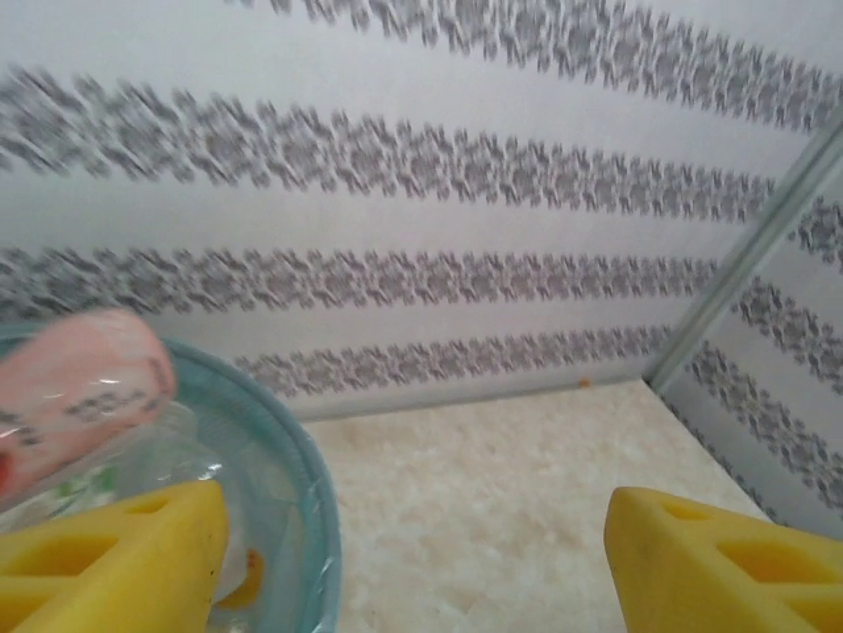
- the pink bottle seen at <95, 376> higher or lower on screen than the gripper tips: Higher.
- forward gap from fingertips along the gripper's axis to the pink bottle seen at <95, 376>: 13.3 centimeters.
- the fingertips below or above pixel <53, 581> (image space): Above.
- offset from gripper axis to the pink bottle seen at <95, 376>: 15.0 centimeters to the left; 5.6 centimeters down.
